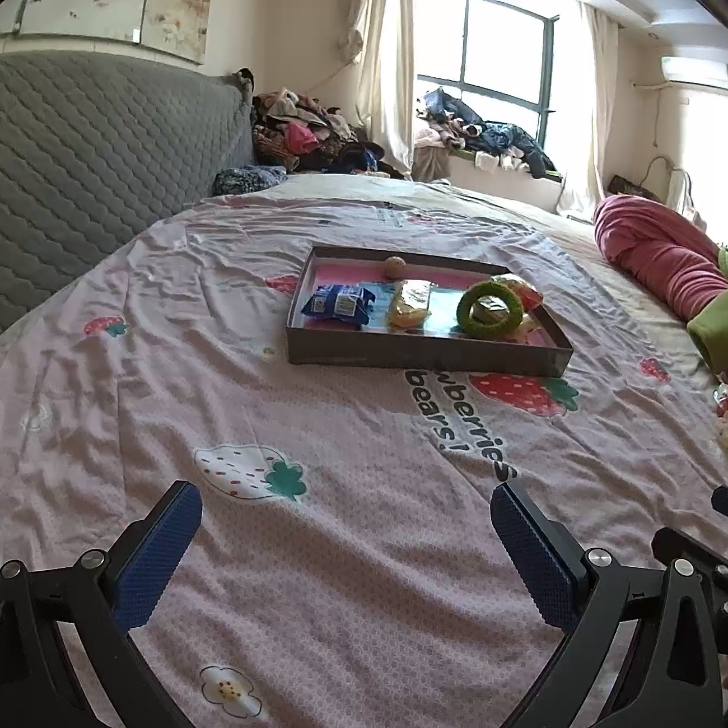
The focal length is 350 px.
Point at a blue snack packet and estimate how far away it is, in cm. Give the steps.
Pixel: (346, 304)
Opposite edges: (310, 299), (367, 306)
Size in the image = √((367 − 310)² + (306 − 299)²) = 57 px
Actual size ≈ 6.2 cm
Distance from the camera = focal length × actual size / size in the image = 350 × 6.2 / 57 = 38.1 cm
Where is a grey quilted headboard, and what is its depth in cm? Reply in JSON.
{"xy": [131, 125], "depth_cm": 56.8}
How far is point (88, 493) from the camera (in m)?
0.18
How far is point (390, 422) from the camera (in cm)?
27.3
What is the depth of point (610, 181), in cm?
204.8
